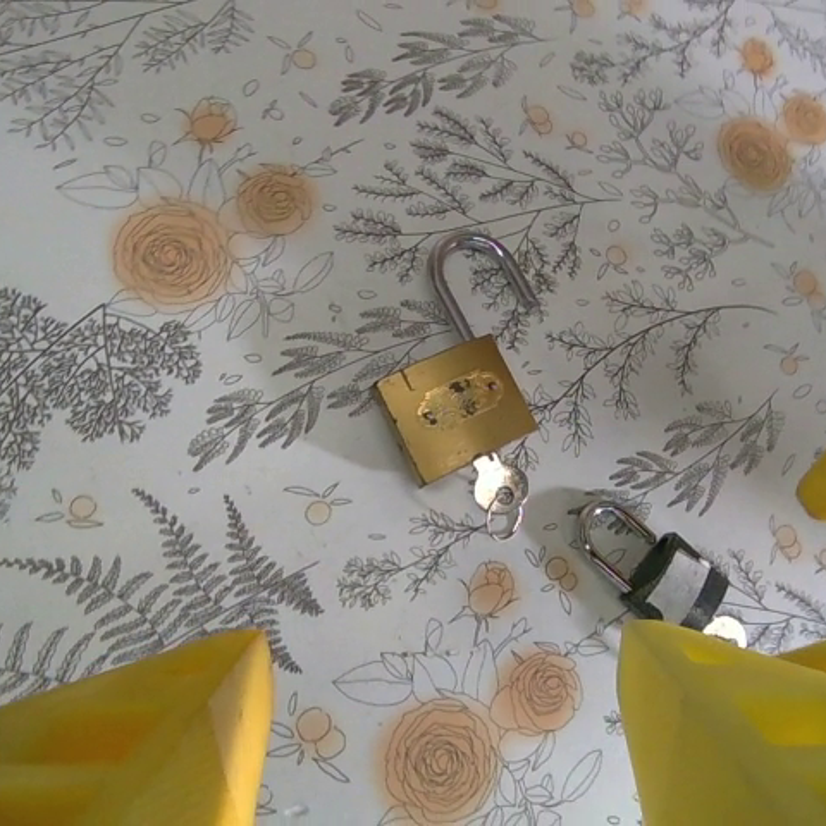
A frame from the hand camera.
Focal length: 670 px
Question: From the viewpoint of the camera, is the key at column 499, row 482 to the right or left of the small dark padlock at column 675, row 585?
Answer: left

Question: For a robot that picked up the brass padlock at column 456, row 405, which way would it carry it to reach the small dark padlock at column 675, row 585, left or right in the frame?
Answer: right

Question: Up or down: where is the brass padlock at column 456, row 405 in the image relative to the small dark padlock at column 675, row 585?
Answer: up

